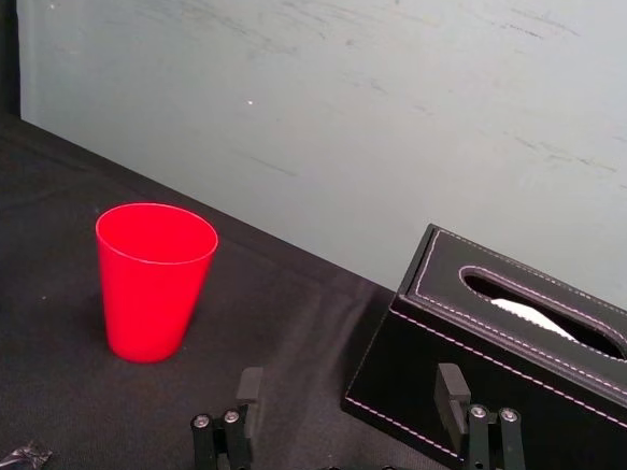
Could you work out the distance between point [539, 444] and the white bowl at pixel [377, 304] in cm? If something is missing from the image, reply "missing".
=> missing
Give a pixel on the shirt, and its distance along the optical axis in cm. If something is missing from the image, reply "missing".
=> missing
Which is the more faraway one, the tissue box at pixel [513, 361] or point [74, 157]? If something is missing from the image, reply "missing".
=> point [74, 157]
